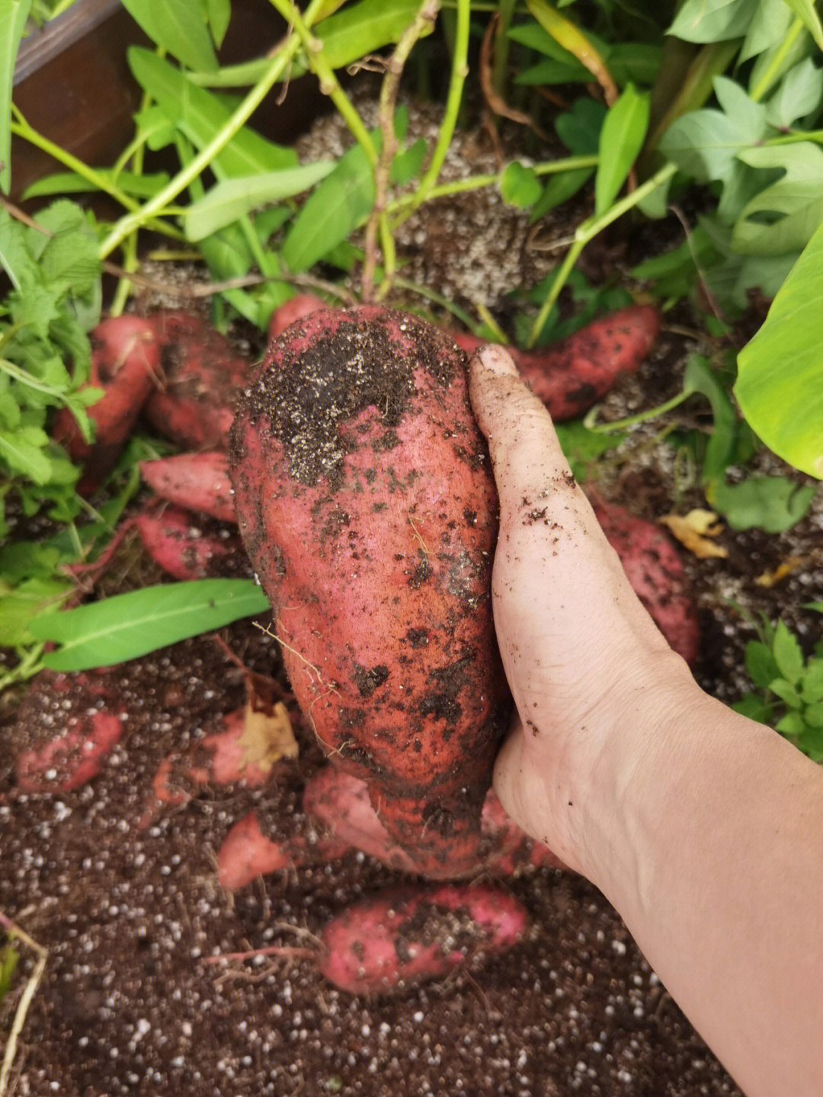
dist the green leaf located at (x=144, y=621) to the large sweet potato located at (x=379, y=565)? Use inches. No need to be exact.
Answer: 5 inches
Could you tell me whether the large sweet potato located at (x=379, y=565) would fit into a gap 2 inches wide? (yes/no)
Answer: No
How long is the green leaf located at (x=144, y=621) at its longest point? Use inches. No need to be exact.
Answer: 4 inches
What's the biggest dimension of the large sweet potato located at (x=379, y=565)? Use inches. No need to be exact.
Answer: 8 inches
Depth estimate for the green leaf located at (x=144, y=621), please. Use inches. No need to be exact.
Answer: 15 inches
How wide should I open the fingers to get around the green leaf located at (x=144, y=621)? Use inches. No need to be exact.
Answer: 1 inch
